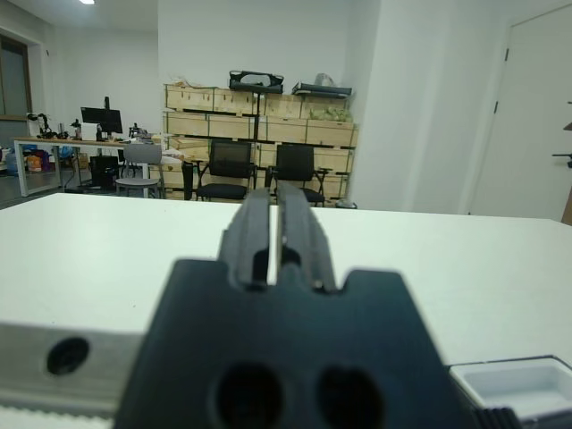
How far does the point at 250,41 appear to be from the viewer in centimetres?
319.7

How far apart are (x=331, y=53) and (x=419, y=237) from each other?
135.60 inches

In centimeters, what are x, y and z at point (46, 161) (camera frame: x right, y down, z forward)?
(-335.6, -81.5, 392.2)

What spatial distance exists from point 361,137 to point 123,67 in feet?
11.655

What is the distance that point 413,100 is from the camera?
2853 mm

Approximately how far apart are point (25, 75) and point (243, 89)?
3736 millimetres

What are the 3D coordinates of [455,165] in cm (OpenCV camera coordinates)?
(212.7, -57.3, 302.7)

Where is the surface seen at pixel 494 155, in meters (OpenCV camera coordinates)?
(2.396, -0.647, 2.791)

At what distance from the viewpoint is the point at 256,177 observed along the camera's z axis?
3.137m

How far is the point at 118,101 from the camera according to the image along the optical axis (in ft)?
12.989

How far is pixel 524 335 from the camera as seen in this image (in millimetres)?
256

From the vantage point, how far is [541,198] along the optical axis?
2.289 metres

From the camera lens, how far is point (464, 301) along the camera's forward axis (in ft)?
1.026

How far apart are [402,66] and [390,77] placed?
16.0cm

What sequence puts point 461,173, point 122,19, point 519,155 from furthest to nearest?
point 122,19, point 461,173, point 519,155

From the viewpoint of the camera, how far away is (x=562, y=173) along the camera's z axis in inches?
83.30

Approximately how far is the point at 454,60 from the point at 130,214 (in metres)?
3.517

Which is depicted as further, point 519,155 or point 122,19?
point 122,19

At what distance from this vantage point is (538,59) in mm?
2319

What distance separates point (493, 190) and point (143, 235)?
3.490 m

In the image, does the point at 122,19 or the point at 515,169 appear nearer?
the point at 515,169

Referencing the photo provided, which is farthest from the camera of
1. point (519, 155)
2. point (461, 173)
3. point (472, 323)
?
point (461, 173)

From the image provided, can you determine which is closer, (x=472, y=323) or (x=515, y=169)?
(x=472, y=323)
